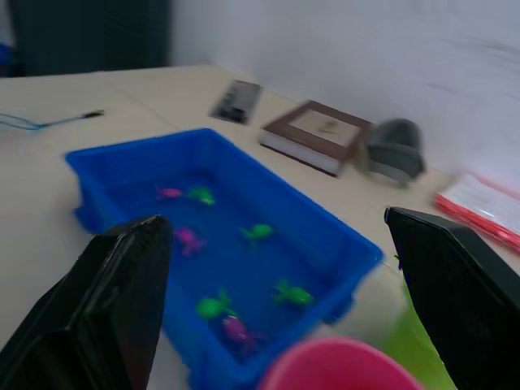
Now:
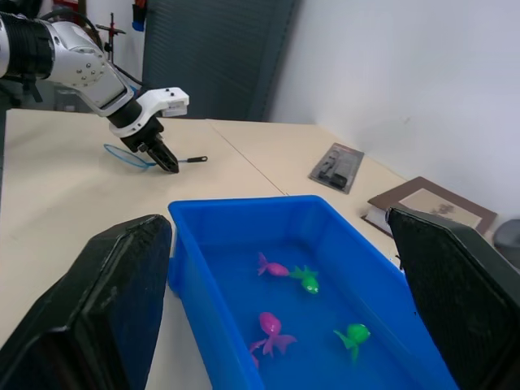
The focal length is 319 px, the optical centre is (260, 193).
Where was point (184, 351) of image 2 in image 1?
hidden
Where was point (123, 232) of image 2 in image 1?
on the gripper
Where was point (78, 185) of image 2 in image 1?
out of view
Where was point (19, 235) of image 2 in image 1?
out of view
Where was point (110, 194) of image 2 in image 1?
out of view
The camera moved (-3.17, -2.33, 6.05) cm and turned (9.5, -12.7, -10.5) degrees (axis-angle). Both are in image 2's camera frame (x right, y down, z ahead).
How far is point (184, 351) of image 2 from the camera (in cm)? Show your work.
In image 1: hidden, so can't triangulate
Depth: about 25.6 cm
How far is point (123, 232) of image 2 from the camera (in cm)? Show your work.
In image 1: it moves with the camera, so can't triangulate
Depth: about 7.6 cm
